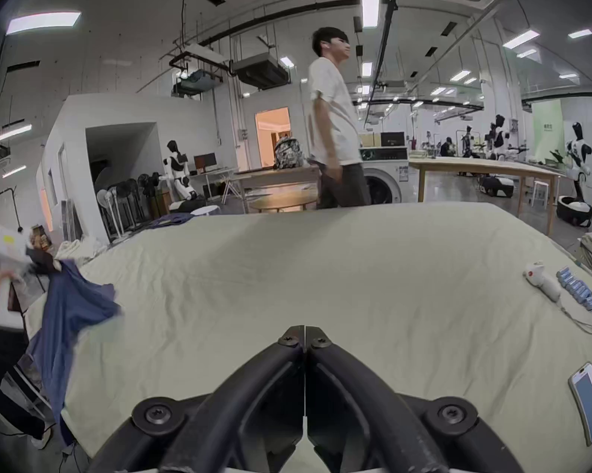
Question: For this photo, is the point at (224, 298) or the point at (483, 194) closer to the camera?
Answer: The point at (224, 298)

Question: How far is the point at (158, 363) from where the picture was taken? Measure in mm. No need to be exact.
Answer: ~292 millimetres

Question: is the point at (266, 248) further away than 400 millimetres from cam
Answer: Yes

Question: I want the depth gap: how far behind the point at (422, 360) is the point at (161, 97)? Measure in mm. No need to be exact.
Answer: ~3748 millimetres

Question: Could you estimate how far the point at (288, 157) is from the camera? Measure in mm. No need to be exact.
Answer: ~1717 millimetres

Question: How far is the point at (161, 97) located from the point at (288, 157)? Measure in mm. No need to be exact.
Answer: ~5052 millimetres

Question: Give the 3D distance separating the point at (422, 360) and the point at (266, 248). Measure in mm. No need to be exact.
Answer: ~554 millimetres

